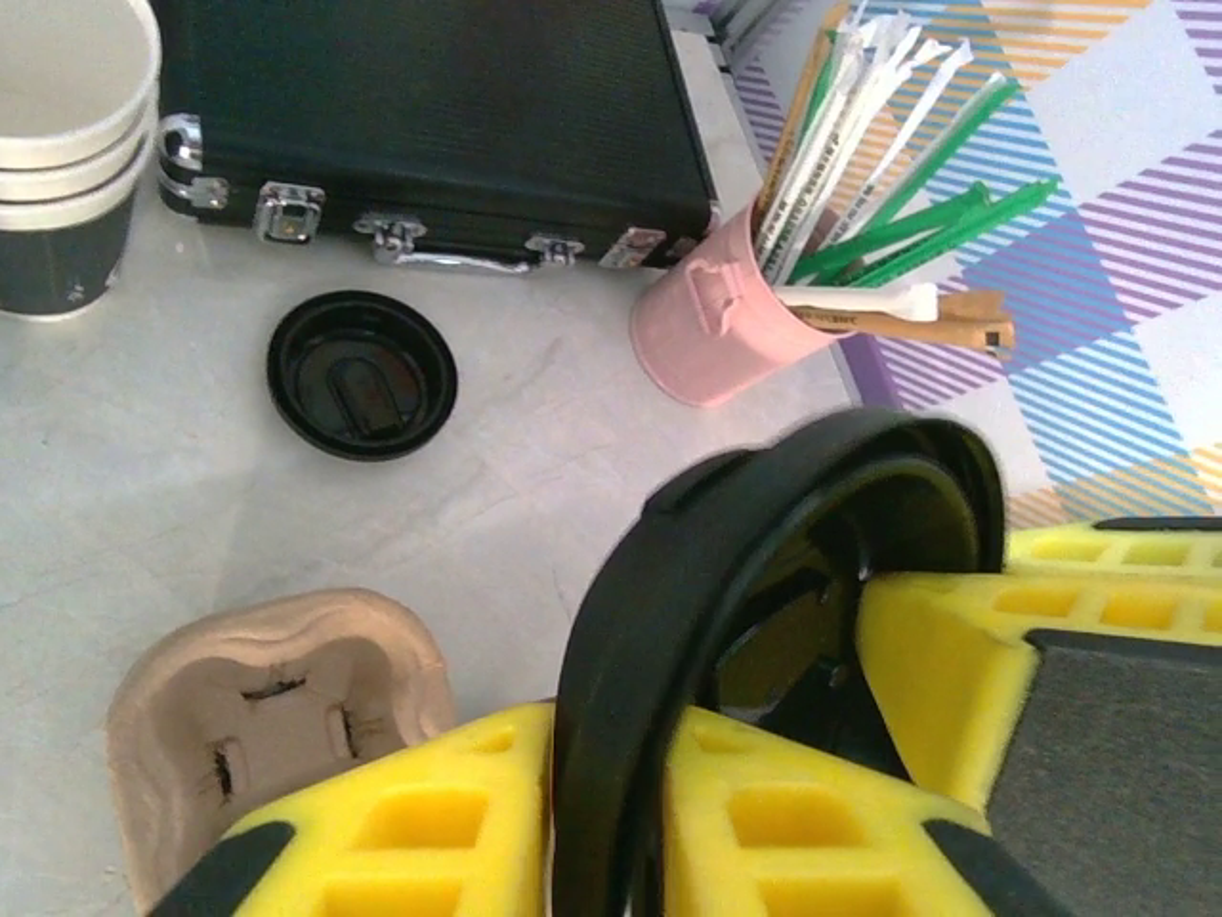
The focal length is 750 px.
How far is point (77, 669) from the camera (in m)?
0.290
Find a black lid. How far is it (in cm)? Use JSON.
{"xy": [363, 377], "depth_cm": 37.6}
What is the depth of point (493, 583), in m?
0.388
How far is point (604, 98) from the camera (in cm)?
43.3
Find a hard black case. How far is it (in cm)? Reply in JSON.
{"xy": [503, 134], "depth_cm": 38.8}
